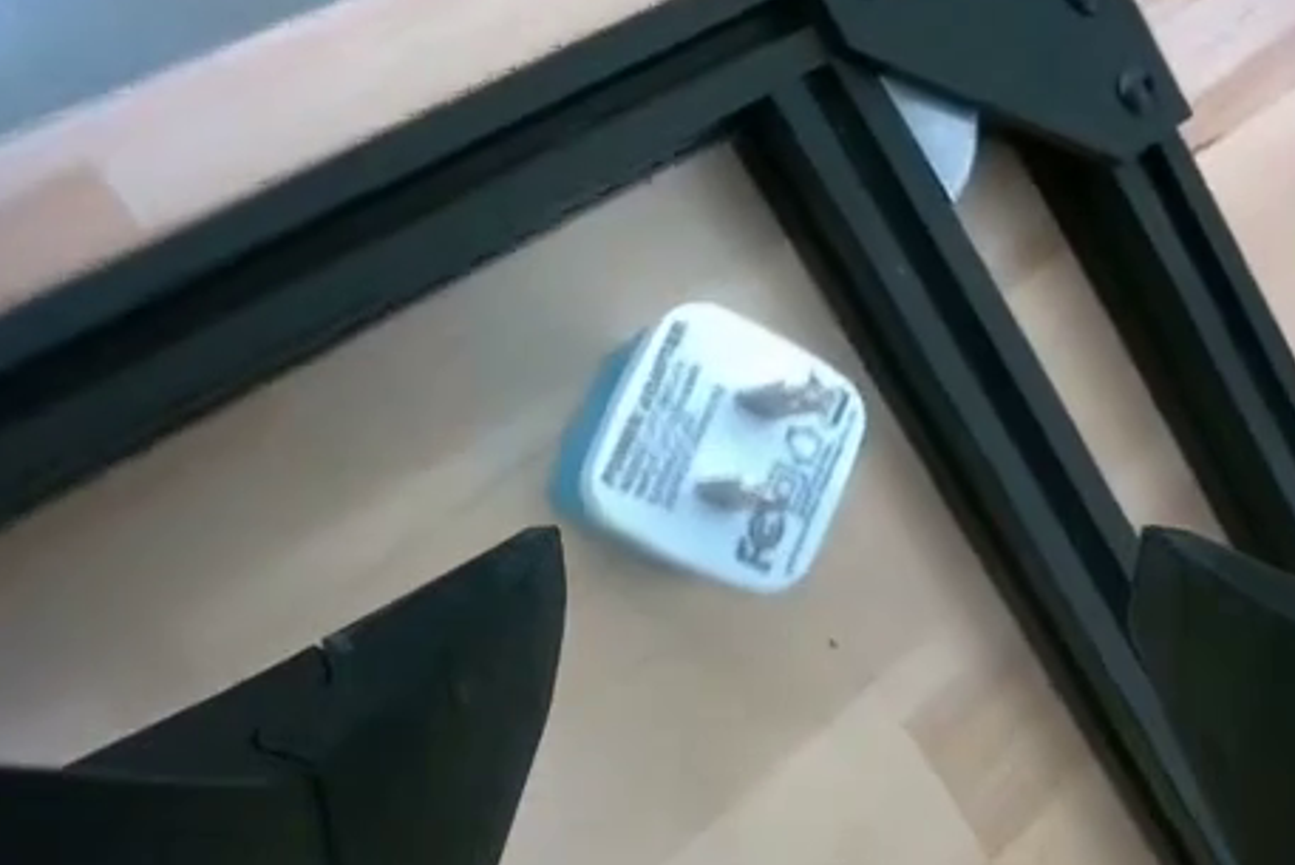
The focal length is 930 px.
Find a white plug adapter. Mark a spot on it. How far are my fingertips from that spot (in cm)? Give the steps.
Where the fingertips would meet: at (873, 575), depth: about 10.9 cm
White plug adapter: at (712, 446), depth: about 11.7 cm
Ahead = object depth - fingertip depth = 11.7 - 10.9 = 0.8 cm
Right of the fingertips: about -2.0 cm
Down from the fingertips: about -1.5 cm
Total distance = sqrt(ahead^2 + right^2 + down^2) = sqrt(0.8^2 + (-2.0)^2 + (-1.5)^2) = 2.6 cm
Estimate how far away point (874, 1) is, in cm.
14.7
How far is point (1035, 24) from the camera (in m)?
0.159
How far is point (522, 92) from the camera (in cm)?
12.9
